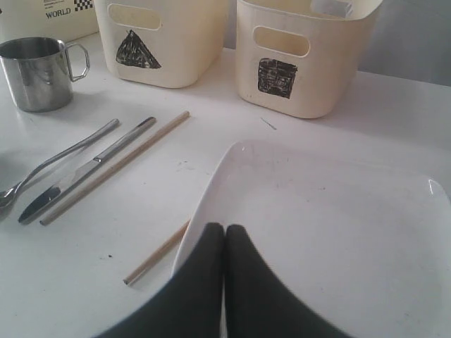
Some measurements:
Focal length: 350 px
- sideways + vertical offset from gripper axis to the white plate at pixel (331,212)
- 11.4 cm to the right; 11.3 cm down
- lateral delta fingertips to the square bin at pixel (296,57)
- 10.0 cm to the right
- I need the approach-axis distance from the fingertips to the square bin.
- 37.6 cm
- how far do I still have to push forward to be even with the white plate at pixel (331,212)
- 21.6 cm
